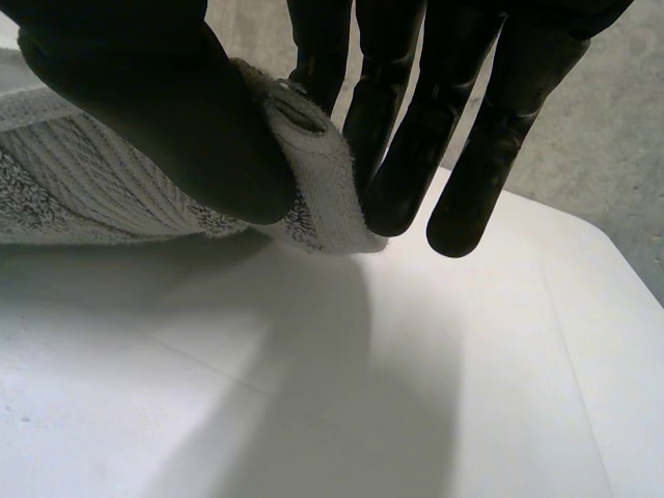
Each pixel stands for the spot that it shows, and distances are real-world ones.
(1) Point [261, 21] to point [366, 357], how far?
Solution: 0.612 metres.
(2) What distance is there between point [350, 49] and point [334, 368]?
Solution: 0.549 metres.
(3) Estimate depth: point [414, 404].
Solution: 0.201 metres.
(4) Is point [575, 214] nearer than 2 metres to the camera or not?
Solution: Yes.
